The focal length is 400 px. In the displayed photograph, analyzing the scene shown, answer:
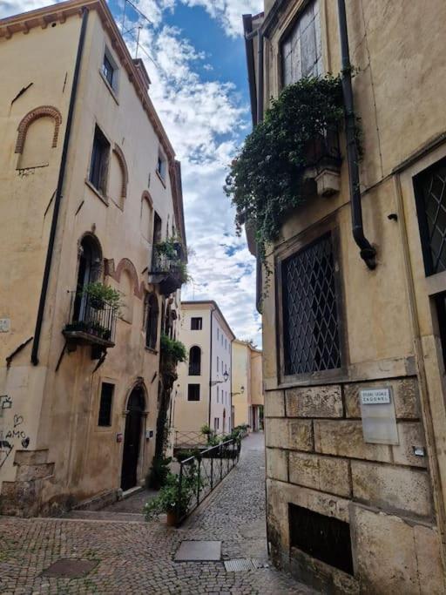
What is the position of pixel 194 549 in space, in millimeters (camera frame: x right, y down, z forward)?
(-422, 3751, 5992)

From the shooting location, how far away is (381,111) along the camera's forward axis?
4414 mm

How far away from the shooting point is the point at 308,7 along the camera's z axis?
6.48 metres

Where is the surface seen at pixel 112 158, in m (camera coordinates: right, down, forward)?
(-3.56, -4.47, 12.98)

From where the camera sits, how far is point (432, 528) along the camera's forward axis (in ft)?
10.6

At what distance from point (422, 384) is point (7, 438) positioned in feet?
27.3

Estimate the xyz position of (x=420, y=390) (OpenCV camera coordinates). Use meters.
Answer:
(1.71, 0.81, 3.48)

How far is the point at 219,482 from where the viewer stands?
1243cm

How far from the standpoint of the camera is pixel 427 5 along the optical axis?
393 centimetres

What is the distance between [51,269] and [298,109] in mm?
6891

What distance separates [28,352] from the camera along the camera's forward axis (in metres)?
8.96

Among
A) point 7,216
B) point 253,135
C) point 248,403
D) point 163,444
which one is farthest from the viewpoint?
point 248,403

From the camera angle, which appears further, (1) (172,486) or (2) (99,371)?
(2) (99,371)

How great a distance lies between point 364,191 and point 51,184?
8.39 metres

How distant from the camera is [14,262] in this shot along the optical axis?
32.0ft

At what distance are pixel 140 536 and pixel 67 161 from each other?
872 centimetres

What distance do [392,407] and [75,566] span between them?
15.0ft

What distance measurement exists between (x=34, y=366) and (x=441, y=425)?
26.6 ft

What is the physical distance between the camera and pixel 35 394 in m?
8.62

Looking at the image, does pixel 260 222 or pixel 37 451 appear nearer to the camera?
pixel 260 222

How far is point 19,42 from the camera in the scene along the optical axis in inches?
480

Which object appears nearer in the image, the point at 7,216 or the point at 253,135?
the point at 253,135

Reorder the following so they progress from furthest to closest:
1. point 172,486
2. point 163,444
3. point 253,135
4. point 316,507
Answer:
point 163,444
point 172,486
point 253,135
point 316,507
